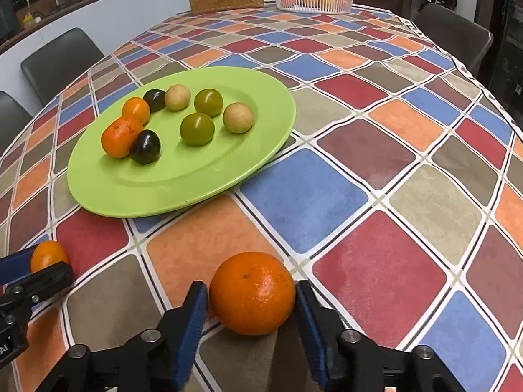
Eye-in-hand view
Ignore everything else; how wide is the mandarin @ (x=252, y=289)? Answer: 3.9 centimeters.
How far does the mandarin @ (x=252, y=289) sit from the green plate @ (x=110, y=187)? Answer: 14.2 centimeters.
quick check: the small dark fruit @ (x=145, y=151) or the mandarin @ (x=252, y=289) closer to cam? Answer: The mandarin.
